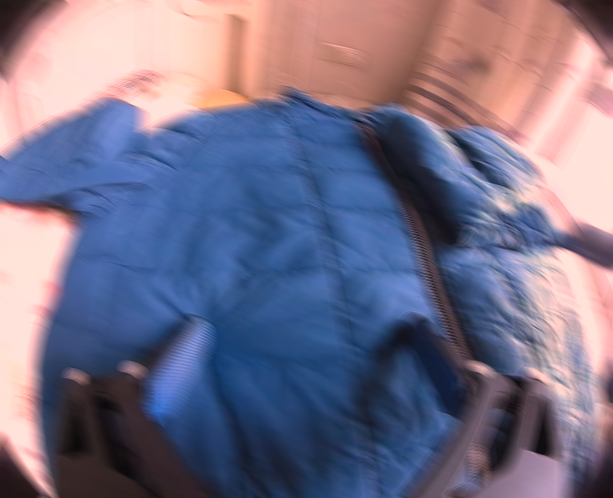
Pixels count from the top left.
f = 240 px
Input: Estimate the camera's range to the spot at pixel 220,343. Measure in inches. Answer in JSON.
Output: {"answer_in": 3.9}
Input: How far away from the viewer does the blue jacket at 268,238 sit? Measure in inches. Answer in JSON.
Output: {"answer_in": 5.4}
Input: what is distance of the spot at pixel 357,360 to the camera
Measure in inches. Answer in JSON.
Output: {"answer_in": 3.8}
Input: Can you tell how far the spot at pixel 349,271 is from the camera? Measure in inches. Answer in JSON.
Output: {"answer_in": 5.0}
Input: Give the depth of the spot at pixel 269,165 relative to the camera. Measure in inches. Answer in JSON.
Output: {"answer_in": 7.2}
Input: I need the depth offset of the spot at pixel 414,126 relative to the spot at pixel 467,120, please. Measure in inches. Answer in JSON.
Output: {"answer_in": -14.8}
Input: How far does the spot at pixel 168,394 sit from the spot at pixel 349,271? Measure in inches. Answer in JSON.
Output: {"answer_in": 4.2}
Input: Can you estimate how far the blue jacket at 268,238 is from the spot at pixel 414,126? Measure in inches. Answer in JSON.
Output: {"answer_in": 6.8}
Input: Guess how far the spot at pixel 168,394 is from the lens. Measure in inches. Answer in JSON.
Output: {"answer_in": 2.5}
